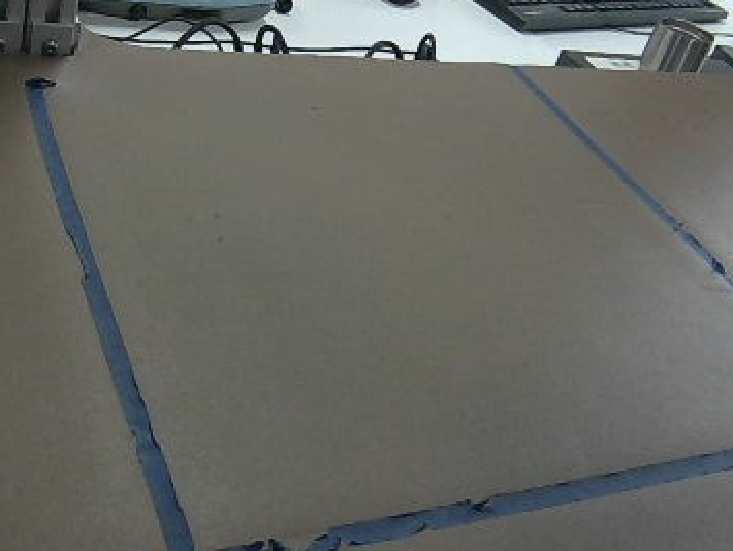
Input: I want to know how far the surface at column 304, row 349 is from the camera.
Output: ~45.6 cm
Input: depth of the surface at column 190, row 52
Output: ~66.0 cm
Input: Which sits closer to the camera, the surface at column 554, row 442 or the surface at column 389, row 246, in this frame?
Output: the surface at column 554, row 442
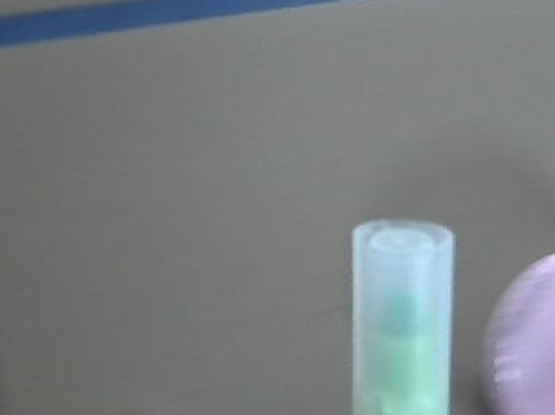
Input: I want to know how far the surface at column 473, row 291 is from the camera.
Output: ~33.9 cm
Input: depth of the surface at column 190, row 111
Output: ~31.1 cm
